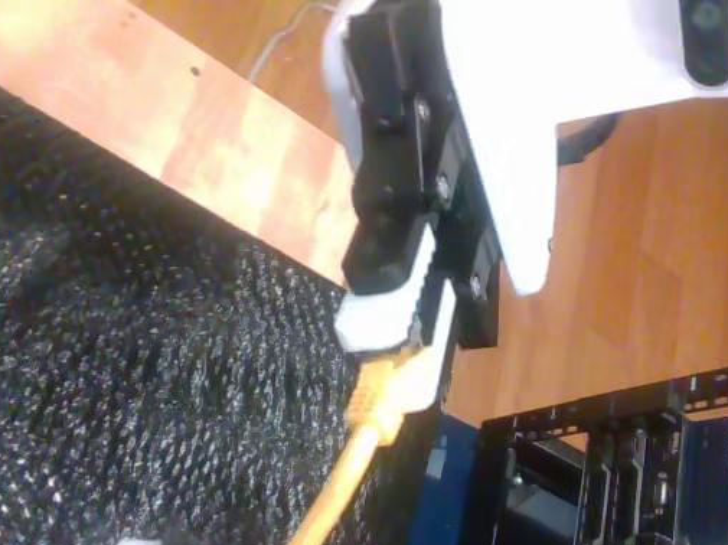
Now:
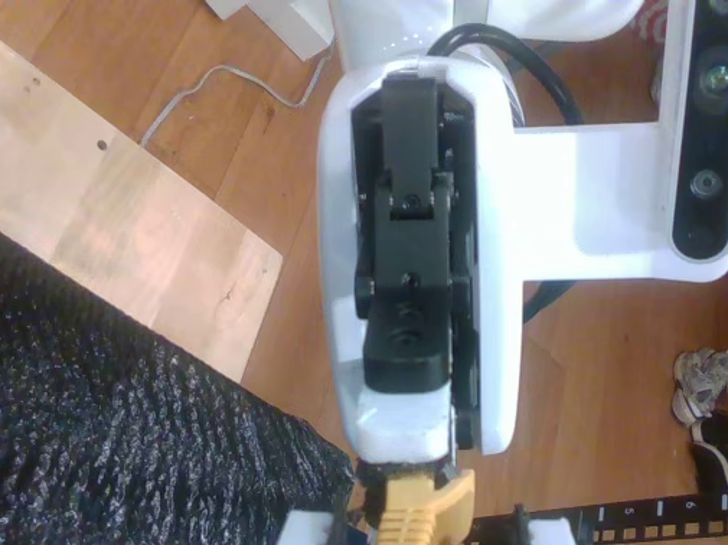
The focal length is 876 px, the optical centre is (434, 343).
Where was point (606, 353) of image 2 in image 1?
[725, 263]
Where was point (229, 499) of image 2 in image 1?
[335, 387]
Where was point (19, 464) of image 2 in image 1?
[143, 357]
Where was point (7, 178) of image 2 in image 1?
[113, 108]
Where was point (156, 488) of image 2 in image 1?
[267, 377]
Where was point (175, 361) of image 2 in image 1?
[275, 262]
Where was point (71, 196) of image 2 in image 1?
[172, 122]
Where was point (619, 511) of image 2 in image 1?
[710, 379]
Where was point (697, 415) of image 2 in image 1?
out of view
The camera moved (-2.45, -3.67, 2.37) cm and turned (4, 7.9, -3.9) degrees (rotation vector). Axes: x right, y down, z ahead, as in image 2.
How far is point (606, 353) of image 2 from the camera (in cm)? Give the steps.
Same point in image 1: (725, 263)
Lens distortion: small
Without the rotation = (725, 263) rotated by (-4, -7.9, 3.9) degrees = (598, 341)
Shift in y = 341 − 353 = -12 px
Pixels from centre = 341 − 343 = -2 px
Depth = (focal length × move down − pixels from centre × move ahead) / shift = (876 × (-3.67) − (-2) × 2.37) / (-12) = (-3214.92 − (-4.74)) / (-12) = -3210.18 / (-12) = 267.5 cm
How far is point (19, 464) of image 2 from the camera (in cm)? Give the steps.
Same point in image 1: (143, 357)
Lens distortion: small
Without the rotation = (143, 357) rotated by (-4, -7.9, 3.9) degrees = (-2, 396)
Shift in y = 396 − 464 = -68 px
Pixels from centre = 396 − 343 = 53 px
Depth = (focal length × move down − pixels from centre × move ahead) / shift = (876 × (-3.67) − 53 × 2.37) / (-68) = (-3214.92 − 125.61) / (-68) = -3340.53 / (-68) = 49.1 cm
